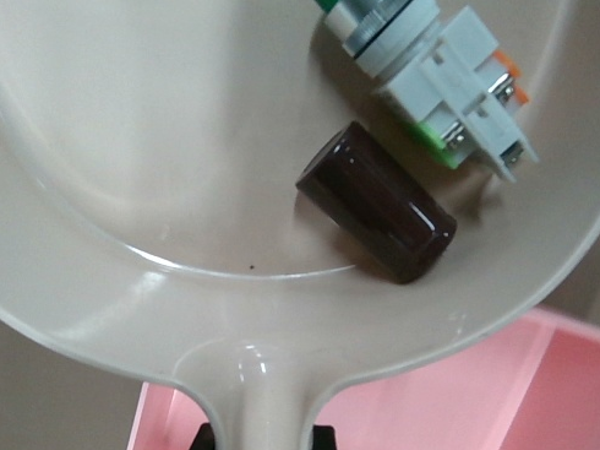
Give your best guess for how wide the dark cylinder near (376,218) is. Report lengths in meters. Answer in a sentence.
In reality, the dark cylinder near (376,218) is 0.030m wide.
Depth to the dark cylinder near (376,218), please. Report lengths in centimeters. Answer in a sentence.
The depth of the dark cylinder near (376,218) is 17.0cm.
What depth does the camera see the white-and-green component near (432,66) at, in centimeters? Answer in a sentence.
The z-distance from the camera to the white-and-green component near (432,66) is 15.6cm.
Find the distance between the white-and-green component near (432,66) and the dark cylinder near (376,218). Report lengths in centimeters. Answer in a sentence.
The distance of the white-and-green component near (432,66) from the dark cylinder near (376,218) is about 5.3cm.
